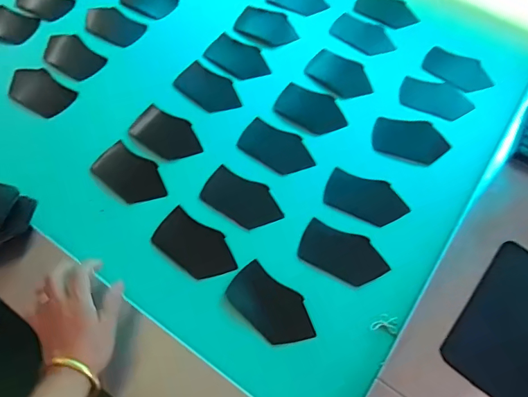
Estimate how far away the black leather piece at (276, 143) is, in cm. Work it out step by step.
Edge pixels: (248, 125), (313, 166)
True span ≈ 12.8 cm
Apparent span = sqrt((313 - 248)^2 + (166 - 125)^2) = 77 px
Focal length ≈ 420 px
Distance = focal length * true span / apparent span = 420 * 12.8 / 77 = 69.8 cm
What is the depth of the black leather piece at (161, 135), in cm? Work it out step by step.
Edge pixels: (139, 115), (199, 153)
True span ≈ 11.9 cm
Apparent span = sqrt((199 - 139)^2 + (153 - 115)^2) = 71 px
Distance = focal length * true span / apparent span = 420 * 11.9 / 71 = 70.4 cm
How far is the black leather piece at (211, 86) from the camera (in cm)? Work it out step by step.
Edge pixels: (186, 68), (239, 107)
True span ≈ 12.0 cm
Apparent span = sqrt((239 - 186)^2 + (107 - 68)^2) = 66 px
Distance = focal length * true span / apparent span = 420 * 12.0 / 66 = 76.4 cm
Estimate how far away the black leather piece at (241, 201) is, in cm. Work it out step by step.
Edge pixels: (212, 174), (280, 219)
True span ≈ 12.8 cm
Apparent span = sqrt((280 - 212)^2 + (219 - 174)^2) = 82 px
Distance = focal length * true span / apparent span = 420 * 12.8 / 82 = 65.6 cm
